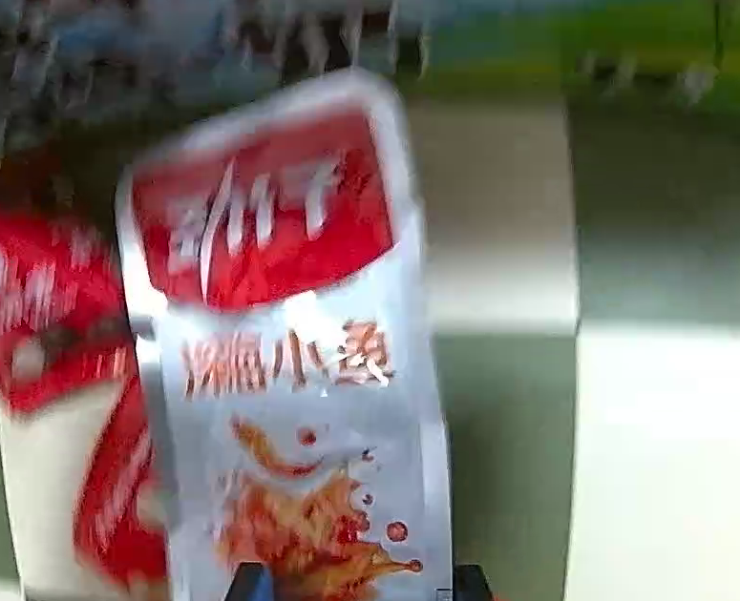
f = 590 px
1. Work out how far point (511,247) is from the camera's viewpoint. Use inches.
5.3 inches
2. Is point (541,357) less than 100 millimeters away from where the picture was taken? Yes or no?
No
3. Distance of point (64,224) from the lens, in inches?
5.7 inches
